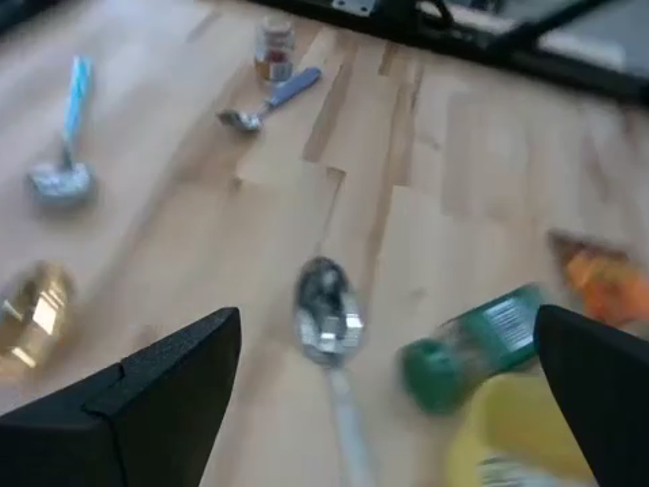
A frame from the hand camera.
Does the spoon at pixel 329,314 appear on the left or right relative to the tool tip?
left

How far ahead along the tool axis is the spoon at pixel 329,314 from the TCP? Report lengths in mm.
roughly 146 mm

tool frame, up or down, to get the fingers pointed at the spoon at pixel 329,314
down

